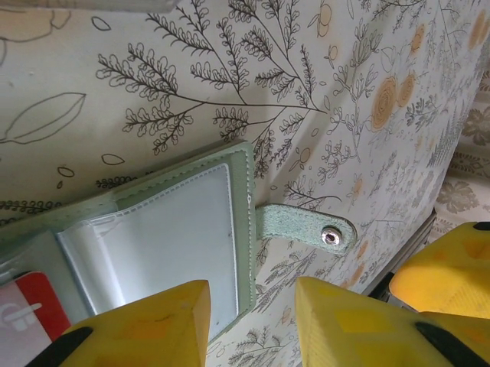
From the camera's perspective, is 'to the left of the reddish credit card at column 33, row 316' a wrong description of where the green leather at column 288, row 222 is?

yes

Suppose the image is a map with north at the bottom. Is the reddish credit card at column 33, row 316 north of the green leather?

yes

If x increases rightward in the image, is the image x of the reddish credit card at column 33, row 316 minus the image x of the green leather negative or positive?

negative

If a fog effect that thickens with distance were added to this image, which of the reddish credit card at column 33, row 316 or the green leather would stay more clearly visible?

the reddish credit card

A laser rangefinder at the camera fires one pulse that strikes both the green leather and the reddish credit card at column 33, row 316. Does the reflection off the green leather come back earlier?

no

